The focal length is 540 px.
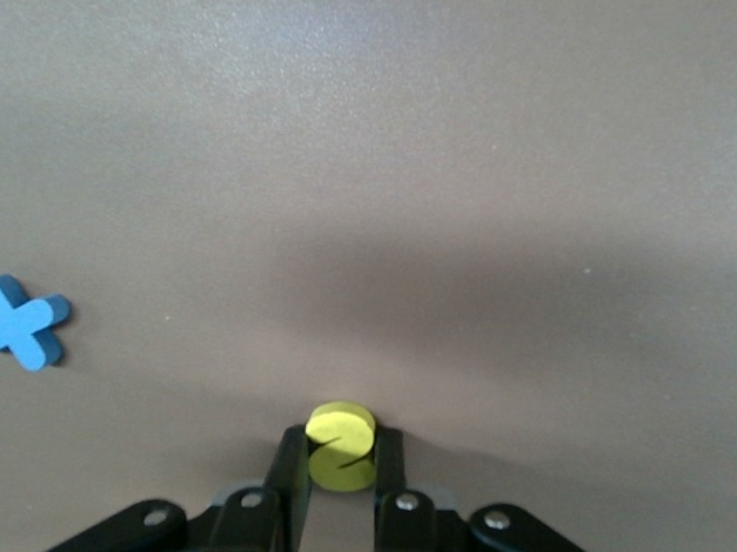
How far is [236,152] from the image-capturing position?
0.15 meters

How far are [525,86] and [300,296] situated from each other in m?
0.08

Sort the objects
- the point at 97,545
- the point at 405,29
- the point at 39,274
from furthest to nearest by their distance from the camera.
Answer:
the point at 39,274
the point at 405,29
the point at 97,545

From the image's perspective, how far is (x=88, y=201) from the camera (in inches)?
6.02

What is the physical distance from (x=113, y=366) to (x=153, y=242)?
4.1cm

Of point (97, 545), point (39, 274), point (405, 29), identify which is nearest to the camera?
point (97, 545)

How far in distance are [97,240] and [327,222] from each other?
0.07 meters

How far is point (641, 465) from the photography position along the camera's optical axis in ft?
0.50

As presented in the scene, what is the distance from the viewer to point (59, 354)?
0.16m

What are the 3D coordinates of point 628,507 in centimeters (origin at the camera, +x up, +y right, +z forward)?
(-6.8, 7.6, 15.4)

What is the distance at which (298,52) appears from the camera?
14.0 centimetres

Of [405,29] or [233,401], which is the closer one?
[405,29]

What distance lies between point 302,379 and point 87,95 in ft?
0.33

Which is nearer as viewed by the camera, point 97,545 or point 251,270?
point 97,545

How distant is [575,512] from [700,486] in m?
0.04

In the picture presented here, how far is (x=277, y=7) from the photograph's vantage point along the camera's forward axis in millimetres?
138

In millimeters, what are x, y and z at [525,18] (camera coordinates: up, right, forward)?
(65, 40, 133)

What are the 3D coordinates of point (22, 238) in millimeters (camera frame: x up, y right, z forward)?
(11, -101, 157)

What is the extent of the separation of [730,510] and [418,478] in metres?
0.09

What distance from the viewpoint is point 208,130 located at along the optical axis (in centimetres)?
14.6

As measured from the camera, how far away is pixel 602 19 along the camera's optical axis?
13.1cm

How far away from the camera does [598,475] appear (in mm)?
153

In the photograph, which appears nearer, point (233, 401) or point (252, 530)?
point (252, 530)
